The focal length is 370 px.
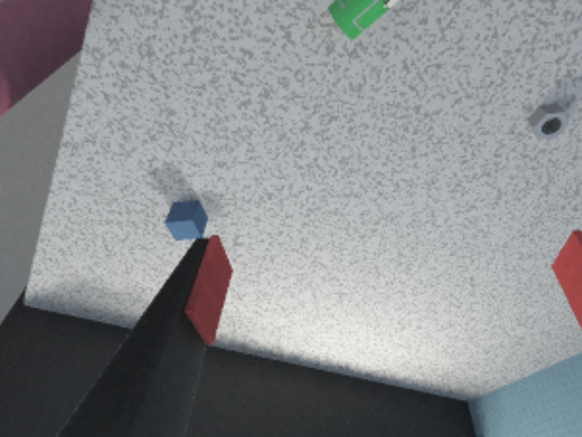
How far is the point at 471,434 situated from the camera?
941 millimetres

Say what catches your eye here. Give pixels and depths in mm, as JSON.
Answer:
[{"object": "nut", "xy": [550, 126], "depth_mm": 349}, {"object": "block", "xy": [185, 220], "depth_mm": 453}]

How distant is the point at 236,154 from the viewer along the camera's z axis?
0.416 m

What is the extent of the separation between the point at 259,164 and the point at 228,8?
0.553 ft

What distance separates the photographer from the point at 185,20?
0.311m

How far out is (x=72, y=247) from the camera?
0.556 metres

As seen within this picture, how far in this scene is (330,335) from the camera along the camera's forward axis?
0.732 m

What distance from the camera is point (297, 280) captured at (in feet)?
1.952

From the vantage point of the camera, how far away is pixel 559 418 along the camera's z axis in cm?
77.5

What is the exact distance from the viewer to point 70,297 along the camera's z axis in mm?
654

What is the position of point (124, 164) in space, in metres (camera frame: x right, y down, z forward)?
(-0.181, -0.064, 0.438)

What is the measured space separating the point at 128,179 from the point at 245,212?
5.42 inches

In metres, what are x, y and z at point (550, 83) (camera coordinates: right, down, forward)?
(0.257, -0.134, 0.319)
